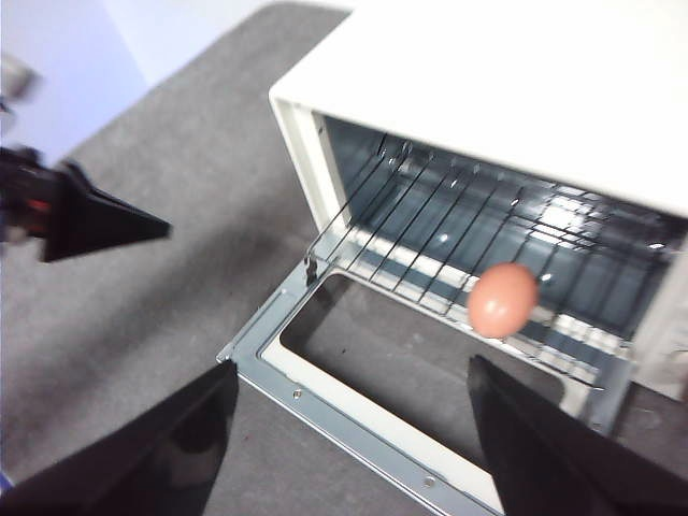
How far ahead of the fingertips is the egg, measured along the gripper's pointing direction? Answer: about 19.6cm
In which lateral direction, left or right, does the toaster oven sit relative to the gripper? Answer: right
Figure out whether the rack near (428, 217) lies left or right of the hand. Answer: right
Is the egg left or right of the robot hand? Answer: right
Approach-axis distance from fingertips to the toaster oven, please. Answer: about 18.9cm
